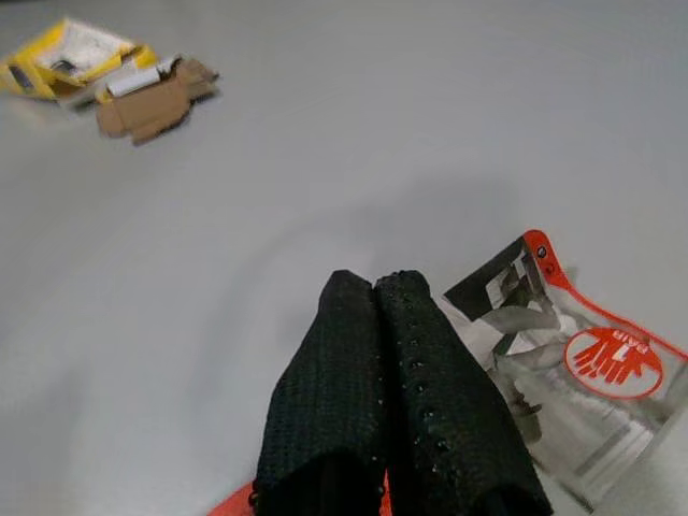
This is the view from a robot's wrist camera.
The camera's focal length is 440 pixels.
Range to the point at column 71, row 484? 0.145 meters
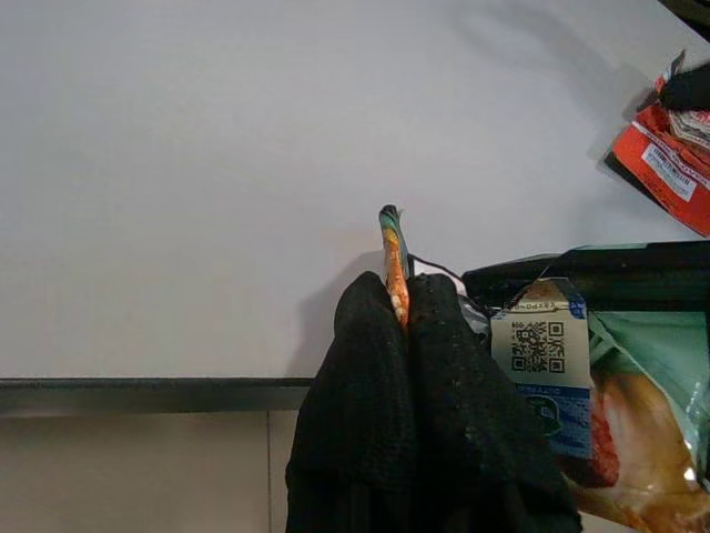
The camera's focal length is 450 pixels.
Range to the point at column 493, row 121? 0.188 meters
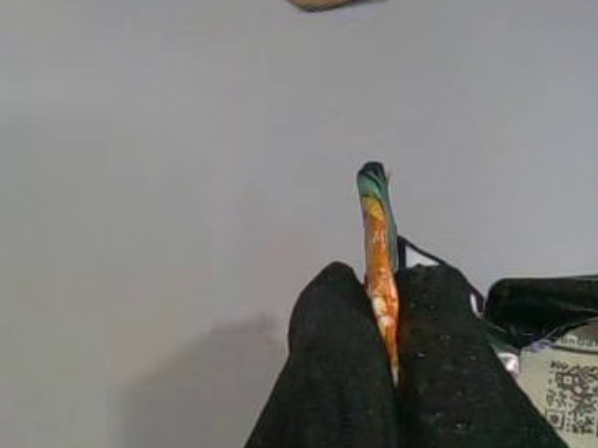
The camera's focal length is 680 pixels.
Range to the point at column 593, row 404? 0.102 meters
